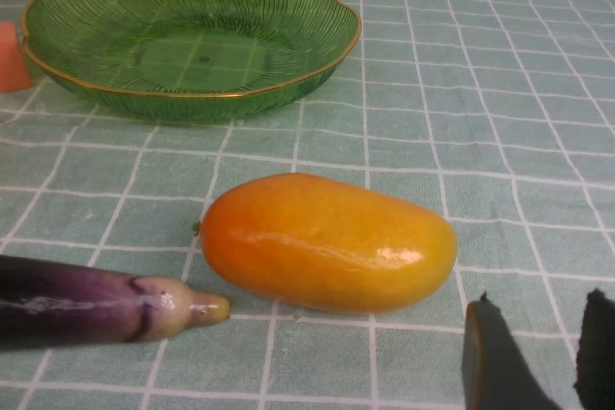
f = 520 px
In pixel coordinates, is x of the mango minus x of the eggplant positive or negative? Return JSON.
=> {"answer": "positive"}
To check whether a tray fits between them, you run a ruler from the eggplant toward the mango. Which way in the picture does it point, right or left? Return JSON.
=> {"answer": "right"}
